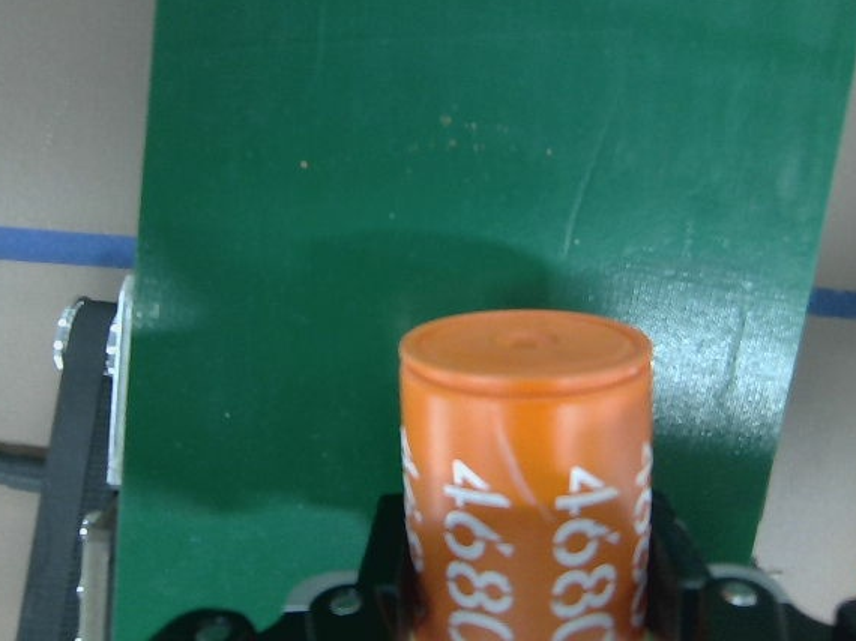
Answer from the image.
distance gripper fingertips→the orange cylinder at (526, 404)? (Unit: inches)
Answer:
2.4 in.
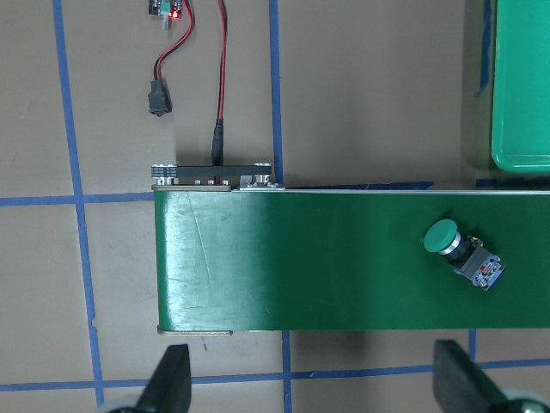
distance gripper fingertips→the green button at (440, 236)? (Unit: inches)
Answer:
11.6 in.
